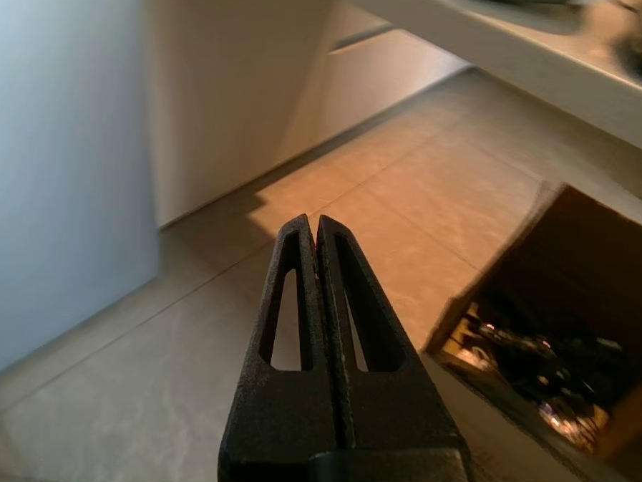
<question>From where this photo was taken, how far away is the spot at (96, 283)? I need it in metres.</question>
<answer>The camera is 0.965 m from the spot at (96, 283).</answer>
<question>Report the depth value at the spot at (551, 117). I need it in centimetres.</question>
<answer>Close to 204.6 cm.</answer>
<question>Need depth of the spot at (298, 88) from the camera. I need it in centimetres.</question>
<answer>Its depth is about 123.0 cm.</answer>
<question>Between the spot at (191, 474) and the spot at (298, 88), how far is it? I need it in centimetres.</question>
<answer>Straight line: 95.3 cm.</answer>
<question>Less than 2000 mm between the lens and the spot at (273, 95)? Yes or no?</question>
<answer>yes</answer>
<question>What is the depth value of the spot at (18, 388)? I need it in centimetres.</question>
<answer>The camera is 90.8 cm from the spot at (18, 388).</answer>
